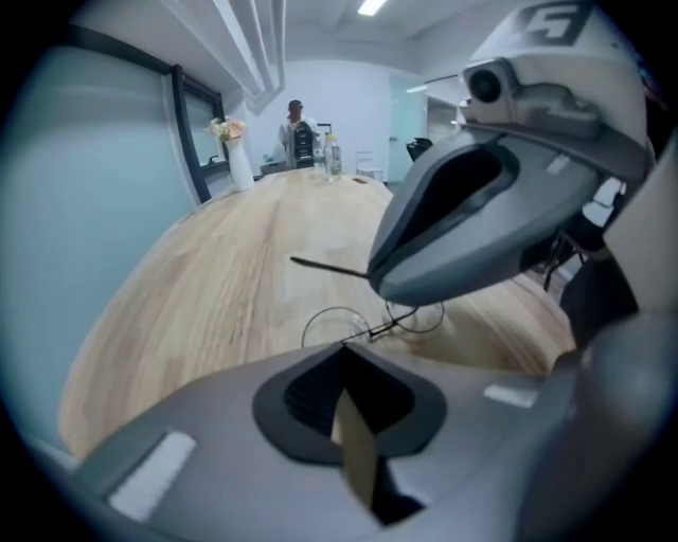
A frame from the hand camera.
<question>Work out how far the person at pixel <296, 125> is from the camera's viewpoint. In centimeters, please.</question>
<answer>Its depth is about 155.3 centimeters.</answer>
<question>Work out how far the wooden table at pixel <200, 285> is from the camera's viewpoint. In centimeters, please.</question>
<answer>Its depth is about 20.5 centimeters.</answer>
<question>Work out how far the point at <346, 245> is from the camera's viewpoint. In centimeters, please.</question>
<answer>Its depth is about 25.7 centimeters.</answer>
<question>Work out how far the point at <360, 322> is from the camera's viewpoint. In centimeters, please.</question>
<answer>Its depth is about 15.4 centimeters.</answer>
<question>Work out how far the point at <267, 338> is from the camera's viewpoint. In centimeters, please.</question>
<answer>Its depth is about 14.4 centimeters.</answer>
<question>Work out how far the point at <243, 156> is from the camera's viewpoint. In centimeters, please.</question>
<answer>Its depth is about 60.9 centimeters.</answer>
